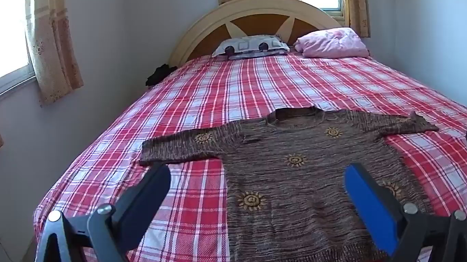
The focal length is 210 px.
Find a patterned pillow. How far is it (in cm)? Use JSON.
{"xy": [248, 47], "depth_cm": 163.8}
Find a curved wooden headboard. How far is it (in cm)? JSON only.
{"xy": [288, 17], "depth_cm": 184.6}
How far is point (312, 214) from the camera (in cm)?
31.9
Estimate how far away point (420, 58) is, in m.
1.608
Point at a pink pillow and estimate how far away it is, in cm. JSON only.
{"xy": [337, 42], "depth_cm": 152.6}
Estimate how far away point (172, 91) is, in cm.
105.5
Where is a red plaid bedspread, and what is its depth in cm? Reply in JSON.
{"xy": [181, 256], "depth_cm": 25.3}
